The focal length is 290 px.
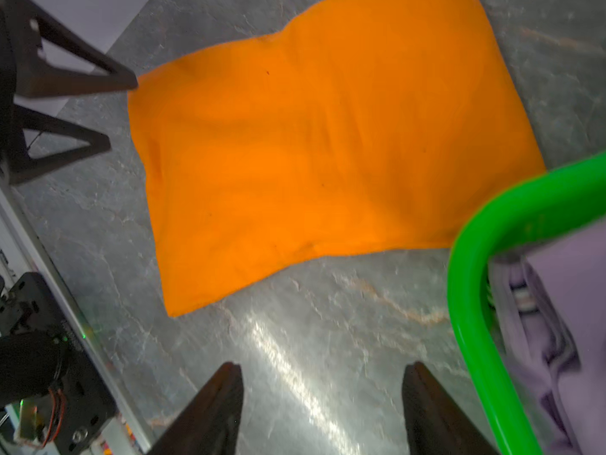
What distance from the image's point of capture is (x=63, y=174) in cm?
37.2

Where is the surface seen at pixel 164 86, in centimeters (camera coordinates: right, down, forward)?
(-14.6, -14.0, 30.9)

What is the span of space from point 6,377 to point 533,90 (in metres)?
0.53

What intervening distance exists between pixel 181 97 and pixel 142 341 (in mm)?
243

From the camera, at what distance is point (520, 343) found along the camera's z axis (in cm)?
15.6

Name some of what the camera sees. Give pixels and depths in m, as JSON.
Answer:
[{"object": "green basket", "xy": [480, 322], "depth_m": 0.144}, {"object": "orange folded pants", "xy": [320, 145], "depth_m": 0.265}]

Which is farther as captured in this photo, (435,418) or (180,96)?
(180,96)

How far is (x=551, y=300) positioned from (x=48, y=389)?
1.469ft

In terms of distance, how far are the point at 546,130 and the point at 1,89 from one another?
1.265 feet

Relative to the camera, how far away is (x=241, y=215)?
278 millimetres

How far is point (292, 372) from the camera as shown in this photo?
26.5cm

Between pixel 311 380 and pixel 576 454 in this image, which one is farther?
pixel 311 380

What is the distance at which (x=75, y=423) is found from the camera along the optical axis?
311 mm

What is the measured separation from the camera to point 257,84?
0.942ft

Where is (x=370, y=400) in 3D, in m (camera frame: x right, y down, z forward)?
(0.058, 0.136, 0.244)

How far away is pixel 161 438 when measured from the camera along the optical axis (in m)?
0.07

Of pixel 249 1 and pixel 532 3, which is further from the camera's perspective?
pixel 249 1

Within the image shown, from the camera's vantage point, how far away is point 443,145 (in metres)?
0.23
